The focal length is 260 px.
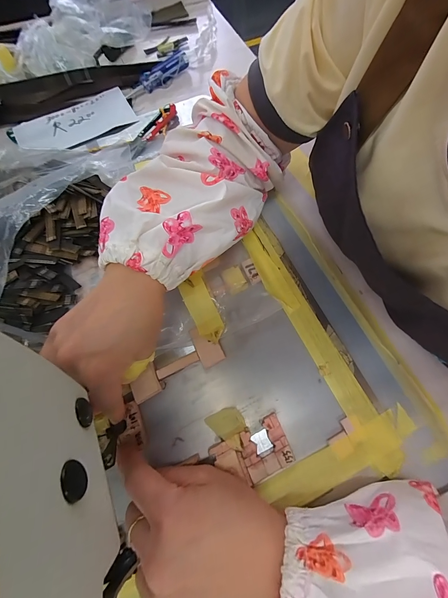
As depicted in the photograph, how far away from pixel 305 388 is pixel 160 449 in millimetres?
130

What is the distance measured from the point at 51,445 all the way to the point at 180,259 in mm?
127

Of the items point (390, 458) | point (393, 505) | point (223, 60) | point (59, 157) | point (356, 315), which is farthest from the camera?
point (223, 60)

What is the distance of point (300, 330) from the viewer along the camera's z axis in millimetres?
242

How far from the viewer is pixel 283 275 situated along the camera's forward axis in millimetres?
258

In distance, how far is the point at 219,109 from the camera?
215 mm

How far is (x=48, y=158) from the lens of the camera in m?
0.314

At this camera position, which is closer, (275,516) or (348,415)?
(275,516)

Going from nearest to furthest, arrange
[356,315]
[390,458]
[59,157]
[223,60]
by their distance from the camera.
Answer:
[390,458]
[356,315]
[59,157]
[223,60]

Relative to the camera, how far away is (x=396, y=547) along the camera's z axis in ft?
0.467

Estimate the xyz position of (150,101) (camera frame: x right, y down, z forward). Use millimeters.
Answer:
(-112, -306, 367)

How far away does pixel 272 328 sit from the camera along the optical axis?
25.1cm

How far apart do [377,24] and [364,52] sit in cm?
1.4

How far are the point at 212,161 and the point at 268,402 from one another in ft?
0.680

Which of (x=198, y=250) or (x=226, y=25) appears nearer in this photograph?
(x=198, y=250)

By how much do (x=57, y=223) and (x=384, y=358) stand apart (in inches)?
13.68

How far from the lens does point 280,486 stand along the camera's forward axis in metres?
0.209

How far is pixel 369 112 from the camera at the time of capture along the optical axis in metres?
0.153

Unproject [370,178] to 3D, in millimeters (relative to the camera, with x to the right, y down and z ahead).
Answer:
(105, -87, 167)

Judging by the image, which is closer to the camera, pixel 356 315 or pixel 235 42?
pixel 356 315

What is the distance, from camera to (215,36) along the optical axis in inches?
15.71

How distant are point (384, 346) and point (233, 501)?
17.5cm

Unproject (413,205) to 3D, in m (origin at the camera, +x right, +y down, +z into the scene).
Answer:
(0.128, -0.064, 0.158)
